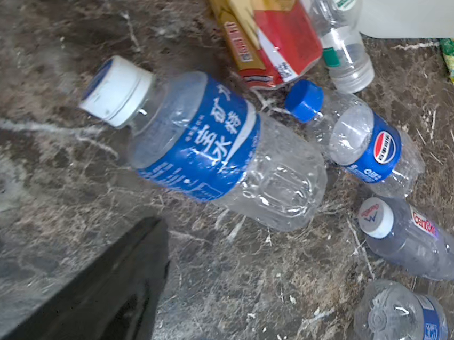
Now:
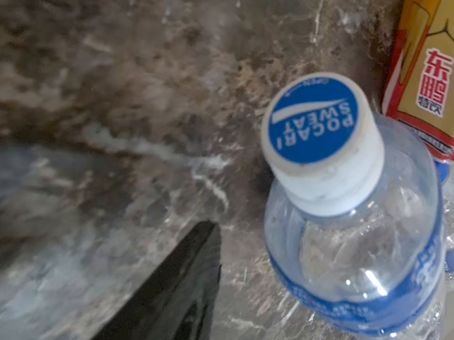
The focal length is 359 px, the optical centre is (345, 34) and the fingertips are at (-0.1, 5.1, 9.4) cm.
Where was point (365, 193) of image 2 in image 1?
[130, 104]
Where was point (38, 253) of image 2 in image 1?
out of view
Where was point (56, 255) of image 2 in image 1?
[7, 181]
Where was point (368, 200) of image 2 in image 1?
[143, 109]
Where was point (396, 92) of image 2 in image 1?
[235, 60]
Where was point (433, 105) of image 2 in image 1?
[246, 56]
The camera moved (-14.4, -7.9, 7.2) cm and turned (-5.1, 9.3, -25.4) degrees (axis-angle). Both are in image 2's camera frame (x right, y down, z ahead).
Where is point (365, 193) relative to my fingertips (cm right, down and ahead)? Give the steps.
Same point in image 1: (130, 104)
Lens distortion: small
Corrected for the turn = (130, 104) rotated by (5.1, -9.3, 25.4) degrees = (40, -46)
Parallax in x = 40 - 365 = -325 px
Pixels from centre = 40 - 345 = -305 px
Depth = (focal length * move right - pixels from centre * move ahead) / parallax = (359 * (-14.4) - (-305) * 7.2) / (-325) = (-5169.6 - (-2196)) / (-325) = -2973.6 / (-325) = 9.1 cm
Right of the camera: about 0.5 cm
Down from the camera: about 3.8 cm
From the fingertips = (right, down, depth) - fingertips = (0.5, 3.8, 9.1) - (-0.1, 5.1, 9.4) = (0.6, -1.3, -0.3) cm
Between the fingers? maybe
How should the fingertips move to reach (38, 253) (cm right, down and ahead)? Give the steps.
Same point in image 1: out of view, so can't triangulate
Depth: about 7.8 cm
Right of the camera: about -6.7 cm
Down from the camera: about 4.5 cm
From the fingertips = (right, down, depth) - fingertips = (-6.7, 4.5, 7.8) - (-0.1, 5.1, 9.4) = (-6.6, -0.6, -1.6) cm
Between the fingers? no
